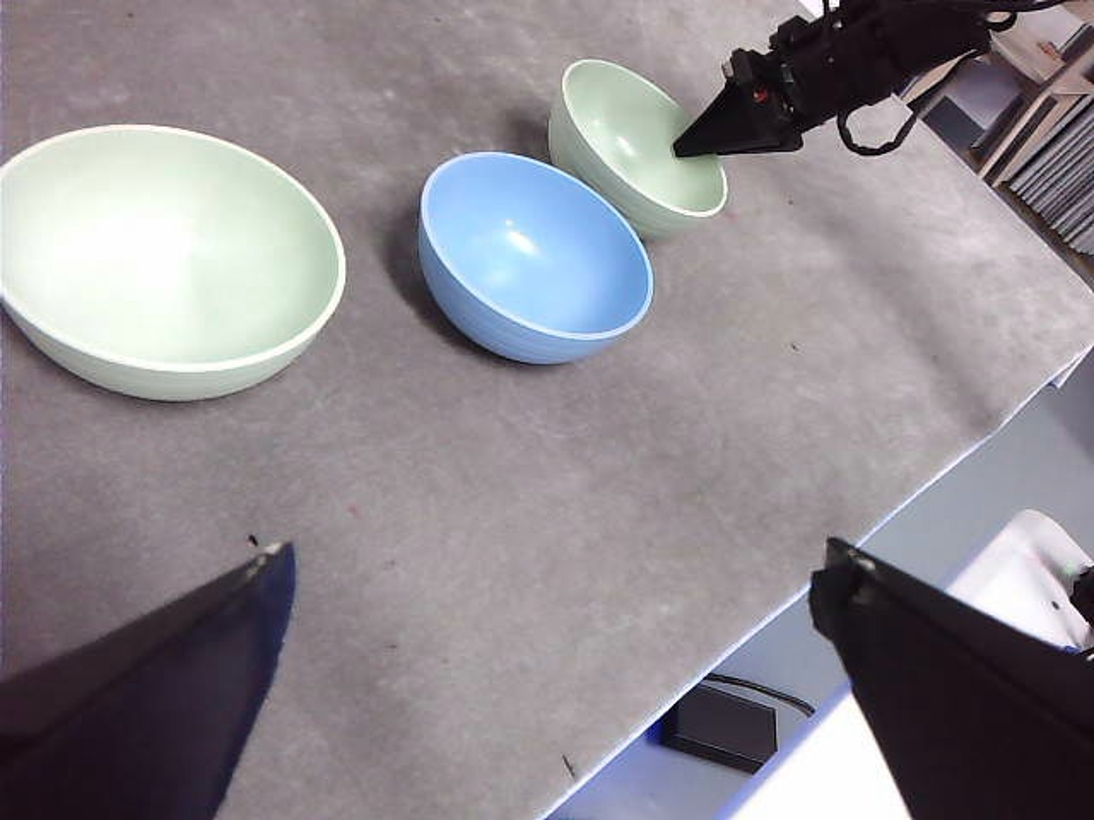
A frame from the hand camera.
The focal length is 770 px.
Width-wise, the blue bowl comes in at 0.133 m.
